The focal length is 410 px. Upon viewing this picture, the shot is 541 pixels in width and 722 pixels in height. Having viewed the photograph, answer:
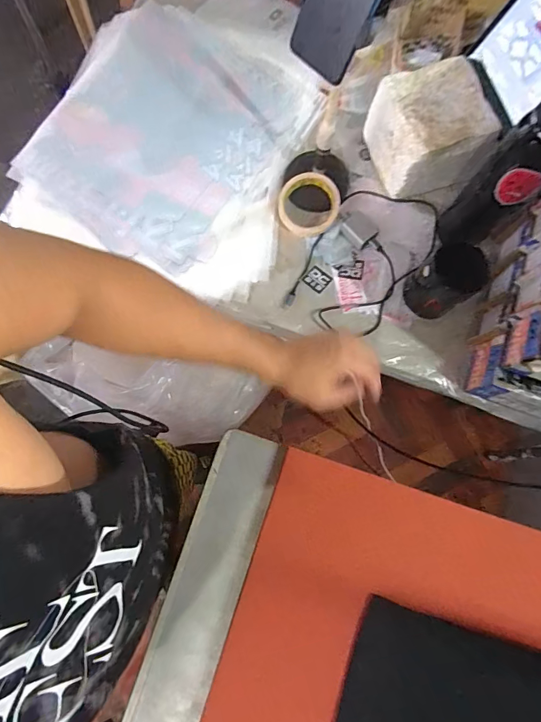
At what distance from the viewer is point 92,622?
0.259 meters

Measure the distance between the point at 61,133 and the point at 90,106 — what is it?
72 mm

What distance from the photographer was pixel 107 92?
74.4cm

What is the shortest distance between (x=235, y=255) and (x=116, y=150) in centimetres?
27.3

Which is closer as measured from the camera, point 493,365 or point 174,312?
point 174,312

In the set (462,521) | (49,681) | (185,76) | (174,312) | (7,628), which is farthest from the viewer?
(185,76)

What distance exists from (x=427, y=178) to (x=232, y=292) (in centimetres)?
36.6

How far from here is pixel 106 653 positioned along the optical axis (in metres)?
0.273

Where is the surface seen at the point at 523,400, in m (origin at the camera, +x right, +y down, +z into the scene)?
(0.348, 0.059, 0.589)

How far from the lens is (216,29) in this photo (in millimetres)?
790

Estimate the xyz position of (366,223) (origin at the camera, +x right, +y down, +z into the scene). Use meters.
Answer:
(0.154, -0.220, 0.698)

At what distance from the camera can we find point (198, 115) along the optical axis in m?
0.729

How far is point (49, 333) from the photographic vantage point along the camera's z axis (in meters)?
0.306

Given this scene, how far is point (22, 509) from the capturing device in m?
0.177

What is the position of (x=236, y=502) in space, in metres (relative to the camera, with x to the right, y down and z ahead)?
(-0.042, 0.167, 0.465)

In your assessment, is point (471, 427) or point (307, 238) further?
point (471, 427)

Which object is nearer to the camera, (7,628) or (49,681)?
(7,628)

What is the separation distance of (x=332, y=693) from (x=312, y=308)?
0.494 meters

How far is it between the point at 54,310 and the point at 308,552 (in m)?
0.361

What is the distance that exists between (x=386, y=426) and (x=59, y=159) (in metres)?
1.270

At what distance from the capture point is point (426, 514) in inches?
18.20

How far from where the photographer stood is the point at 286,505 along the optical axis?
465mm

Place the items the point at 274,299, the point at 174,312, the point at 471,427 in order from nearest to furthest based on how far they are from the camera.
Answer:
the point at 174,312, the point at 274,299, the point at 471,427
